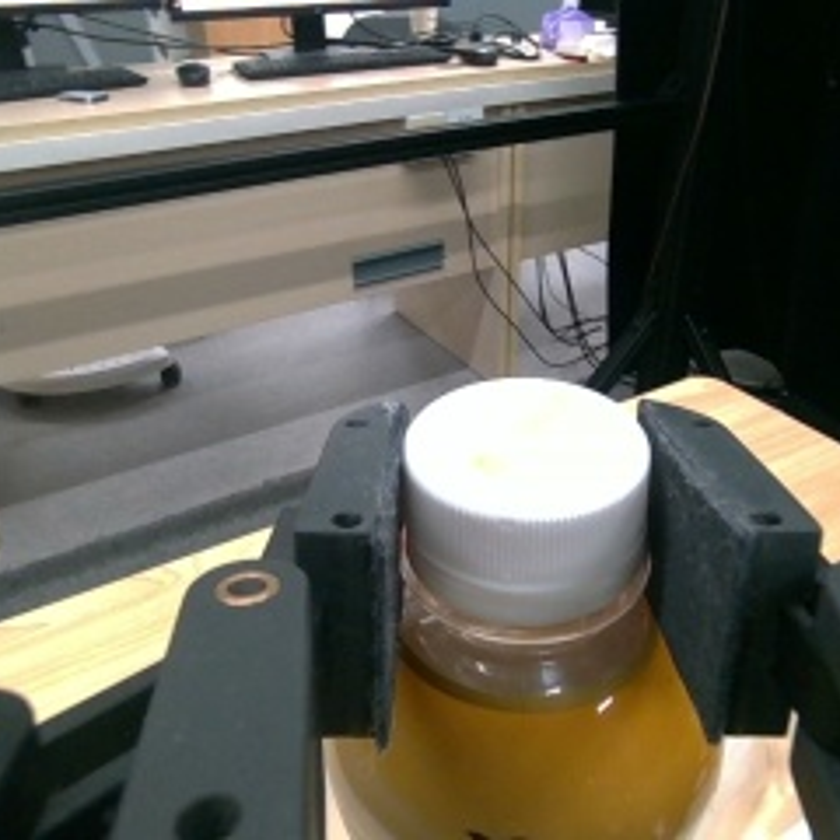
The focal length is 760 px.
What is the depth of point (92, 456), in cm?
169.3
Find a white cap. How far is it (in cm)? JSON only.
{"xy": [498, 568], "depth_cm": 8.1}
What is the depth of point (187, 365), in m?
2.045
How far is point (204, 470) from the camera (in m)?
1.640
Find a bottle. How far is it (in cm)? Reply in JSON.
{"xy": [547, 747], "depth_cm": 8.2}
